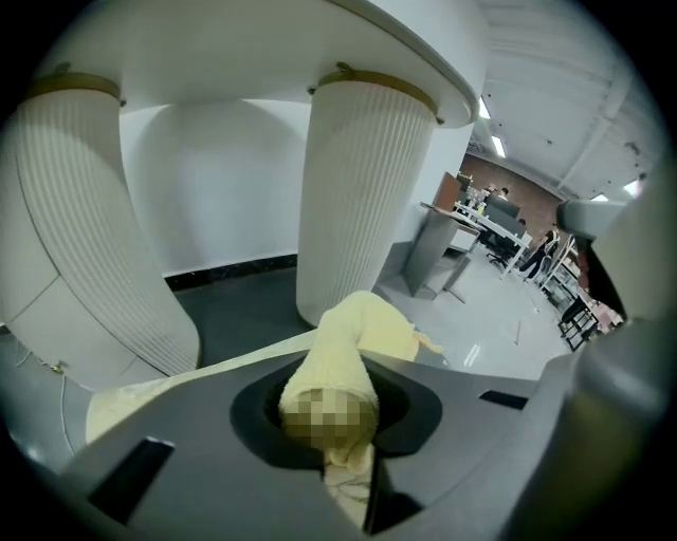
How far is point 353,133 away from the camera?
0.218 metres

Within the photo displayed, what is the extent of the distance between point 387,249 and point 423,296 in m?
1.135

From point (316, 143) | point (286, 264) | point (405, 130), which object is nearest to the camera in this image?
point (405, 130)

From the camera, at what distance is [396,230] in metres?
0.400

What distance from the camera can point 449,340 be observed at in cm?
104.2

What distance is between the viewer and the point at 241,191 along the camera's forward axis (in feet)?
1.699

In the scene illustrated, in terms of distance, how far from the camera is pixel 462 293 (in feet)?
5.021

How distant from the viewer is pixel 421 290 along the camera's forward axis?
129.0 centimetres

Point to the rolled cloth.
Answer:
[350, 344]

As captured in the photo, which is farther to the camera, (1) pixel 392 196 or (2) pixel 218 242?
(2) pixel 218 242

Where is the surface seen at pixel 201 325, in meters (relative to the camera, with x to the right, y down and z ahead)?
(-0.528, 0.217, 0.500)

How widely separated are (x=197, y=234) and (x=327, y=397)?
73.9 centimetres

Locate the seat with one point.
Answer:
[148, 388]

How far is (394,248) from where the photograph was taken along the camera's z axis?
4.174 ft

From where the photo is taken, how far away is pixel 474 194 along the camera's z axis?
7.621 ft

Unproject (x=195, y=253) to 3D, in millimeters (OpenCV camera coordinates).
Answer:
(-597, -77, 547)

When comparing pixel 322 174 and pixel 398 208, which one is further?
pixel 398 208

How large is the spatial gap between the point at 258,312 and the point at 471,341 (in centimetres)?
160.6

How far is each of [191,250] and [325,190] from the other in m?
0.633
